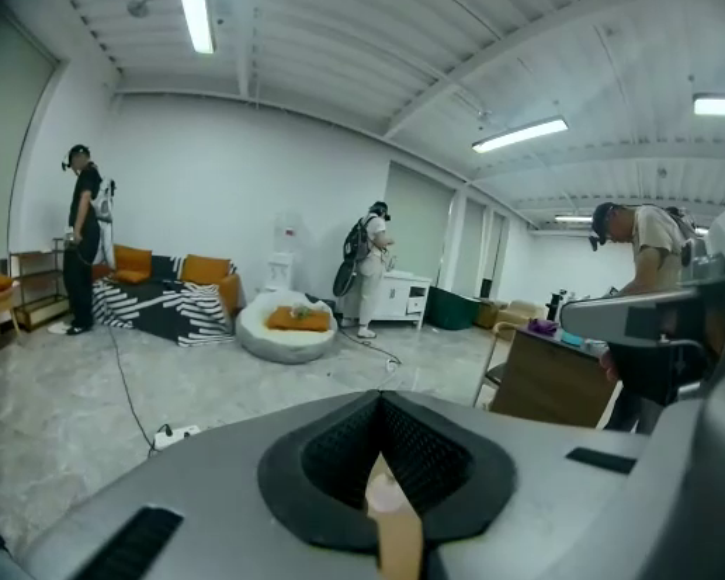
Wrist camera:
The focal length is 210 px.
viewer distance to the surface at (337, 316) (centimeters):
279.0
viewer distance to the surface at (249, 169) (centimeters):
216.1
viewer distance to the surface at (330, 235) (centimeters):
270.3
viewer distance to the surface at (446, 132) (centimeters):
235.4
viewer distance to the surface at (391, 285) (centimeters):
268.8
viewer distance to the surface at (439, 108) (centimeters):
192.5
